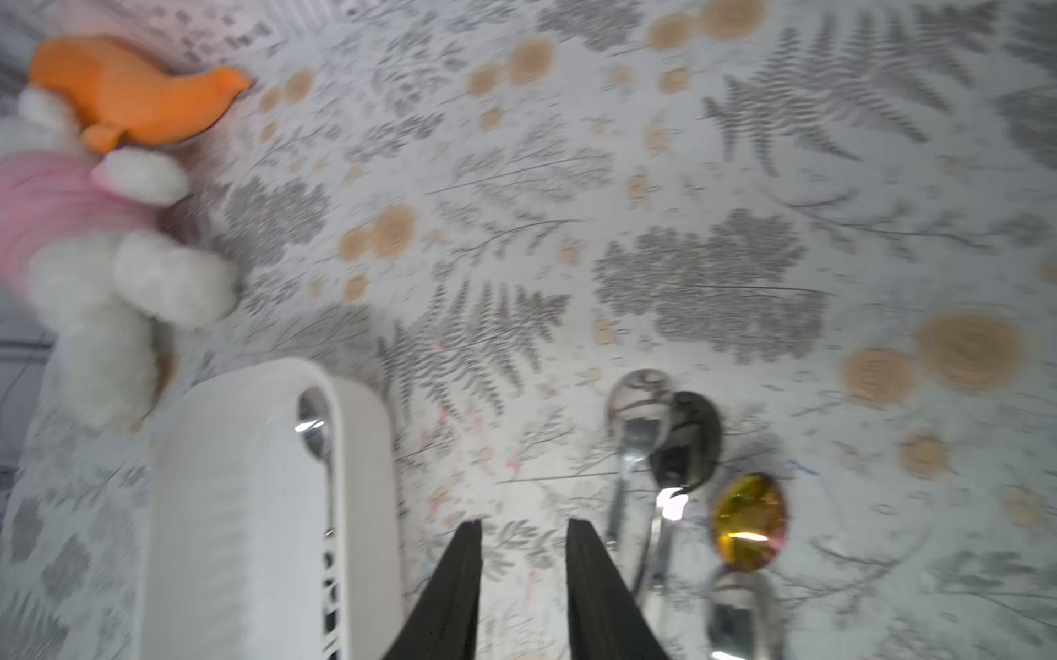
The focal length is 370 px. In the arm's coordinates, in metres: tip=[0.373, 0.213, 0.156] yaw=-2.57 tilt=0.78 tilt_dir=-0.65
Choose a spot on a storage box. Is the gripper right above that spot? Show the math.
Storage box: at (240, 515)
Where the gripper would land: (599, 481)
Error right in the image: about -0.279 m
Error up in the image: about -0.033 m
Image right, in the arm's axes = (cos(yaw), sin(yaw)) = (cos(-2.57), sin(-2.57)) = (-0.841, -0.541)
Image up, in the arm's axes = (-sin(yaw), cos(yaw)) = (0.541, -0.841)
Move = error right * image right + error up * image up = -0.279 * (-0.841, -0.541) + (-0.033) * (0.541, -0.841) = (0.217, 0.179) m
Target = tip + move = (0.373, 0.213) + (0.217, 0.179) = (0.590, 0.392) m
Distance to move = sqrt(0.217^2 + 0.179^2) = 0.281 m
Lined up (within 0.02 m)? 0.281 >= 0.02, so no
